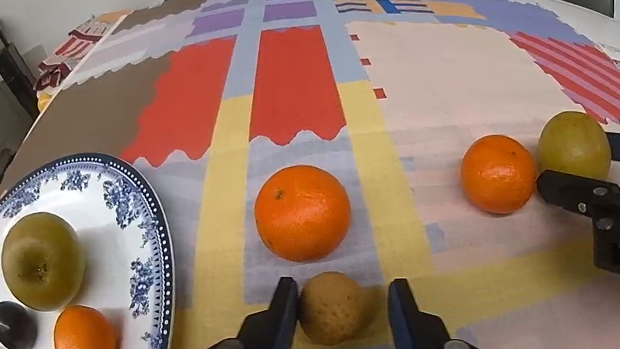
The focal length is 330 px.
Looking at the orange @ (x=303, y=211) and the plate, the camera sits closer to the orange.
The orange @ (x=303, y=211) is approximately 39 millimetres in width.
